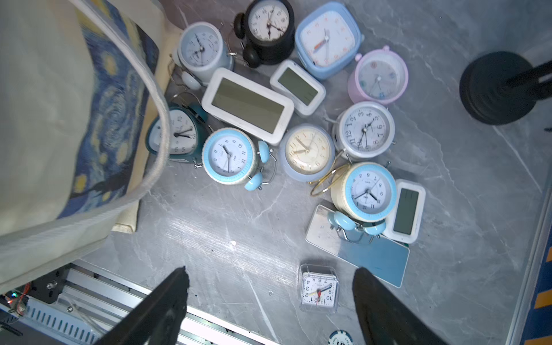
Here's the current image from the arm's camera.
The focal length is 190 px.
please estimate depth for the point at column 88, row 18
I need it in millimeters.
169 mm
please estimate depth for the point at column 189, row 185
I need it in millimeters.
349 mm
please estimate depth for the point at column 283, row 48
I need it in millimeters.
321 mm
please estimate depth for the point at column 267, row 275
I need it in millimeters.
336 mm
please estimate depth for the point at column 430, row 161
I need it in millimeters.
332 mm
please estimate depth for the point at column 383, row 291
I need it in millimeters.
74 mm
